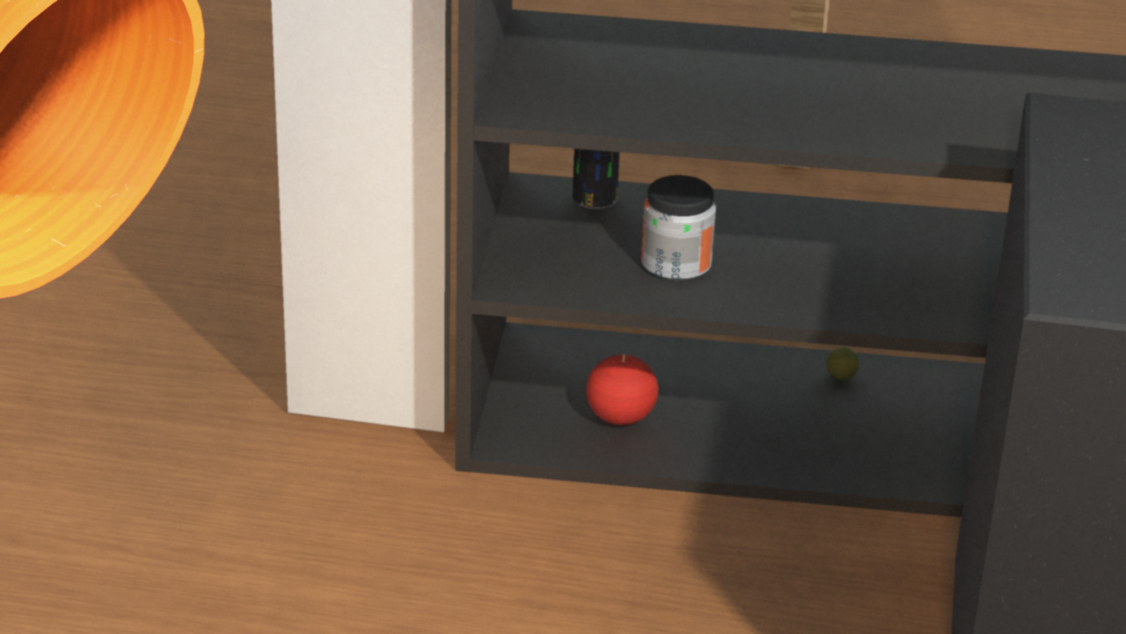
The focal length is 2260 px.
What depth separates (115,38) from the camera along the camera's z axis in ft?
1.595

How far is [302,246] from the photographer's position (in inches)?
99.77

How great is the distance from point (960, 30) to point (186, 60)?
328.0 cm

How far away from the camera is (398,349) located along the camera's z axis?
101.68 inches

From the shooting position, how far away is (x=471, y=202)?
7.839 feet

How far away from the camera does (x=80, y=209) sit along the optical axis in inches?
19.19

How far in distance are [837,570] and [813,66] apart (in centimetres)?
55.0

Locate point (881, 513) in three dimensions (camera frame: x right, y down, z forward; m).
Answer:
(0.355, 0.219, 2.528)

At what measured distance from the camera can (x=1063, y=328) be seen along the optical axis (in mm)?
1809

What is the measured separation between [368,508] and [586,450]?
0.262m

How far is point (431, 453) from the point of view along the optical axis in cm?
260.2

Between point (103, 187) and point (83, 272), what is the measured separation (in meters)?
2.488

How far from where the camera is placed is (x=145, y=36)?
48.2 cm

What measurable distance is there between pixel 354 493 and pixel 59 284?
59.8 centimetres

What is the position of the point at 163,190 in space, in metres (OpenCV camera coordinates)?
(-0.550, -0.174, 3.115)

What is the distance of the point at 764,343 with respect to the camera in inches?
111.20

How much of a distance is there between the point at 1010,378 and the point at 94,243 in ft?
4.871

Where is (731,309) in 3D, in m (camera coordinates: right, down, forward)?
(0.182, -0.008, 2.453)
